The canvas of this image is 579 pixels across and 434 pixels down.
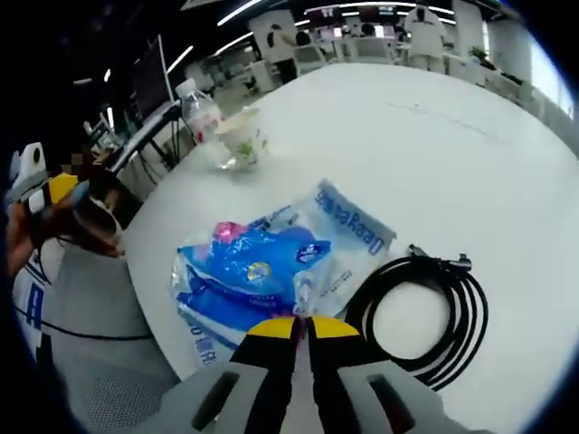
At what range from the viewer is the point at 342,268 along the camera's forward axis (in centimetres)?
14.9

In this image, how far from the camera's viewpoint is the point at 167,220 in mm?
295

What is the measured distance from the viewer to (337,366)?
5.8 cm

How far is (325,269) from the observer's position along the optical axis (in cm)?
14.5

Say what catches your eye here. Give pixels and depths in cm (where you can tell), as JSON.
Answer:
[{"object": "coiled black cable", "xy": [424, 307]}, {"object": "white table", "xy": [424, 154], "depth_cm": 21.3}]

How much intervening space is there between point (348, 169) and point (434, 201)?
0.114m

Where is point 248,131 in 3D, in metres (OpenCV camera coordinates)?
(-0.066, -0.126, 0.230)

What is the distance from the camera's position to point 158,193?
1.263ft

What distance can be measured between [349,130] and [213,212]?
0.253 metres

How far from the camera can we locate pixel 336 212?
17.7cm

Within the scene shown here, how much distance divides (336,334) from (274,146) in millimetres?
310

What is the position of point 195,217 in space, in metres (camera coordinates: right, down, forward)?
(-0.158, -0.012, 0.267)

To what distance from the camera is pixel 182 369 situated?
0.137 m

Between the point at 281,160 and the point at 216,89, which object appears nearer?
the point at 281,160

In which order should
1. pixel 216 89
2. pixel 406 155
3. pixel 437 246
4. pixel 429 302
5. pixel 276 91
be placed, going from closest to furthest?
pixel 429 302
pixel 437 246
pixel 406 155
pixel 276 91
pixel 216 89

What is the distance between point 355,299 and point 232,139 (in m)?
0.240

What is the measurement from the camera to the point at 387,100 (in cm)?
33.4

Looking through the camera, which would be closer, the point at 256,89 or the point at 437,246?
the point at 437,246
